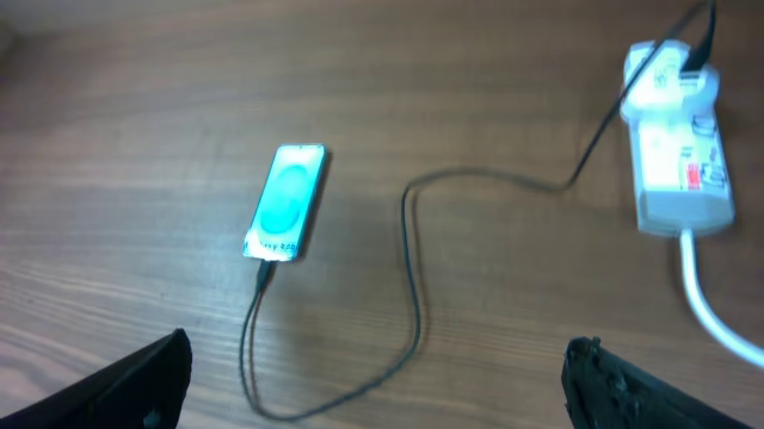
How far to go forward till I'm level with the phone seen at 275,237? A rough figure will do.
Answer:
Looks like 31 centimeters.
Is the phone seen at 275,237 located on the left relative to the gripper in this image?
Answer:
yep
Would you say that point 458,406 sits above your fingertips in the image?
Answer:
Nope.
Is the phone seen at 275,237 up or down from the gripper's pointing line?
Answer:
Go down.
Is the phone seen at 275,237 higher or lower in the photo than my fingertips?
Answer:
The phone seen at 275,237 is higher in the photo.
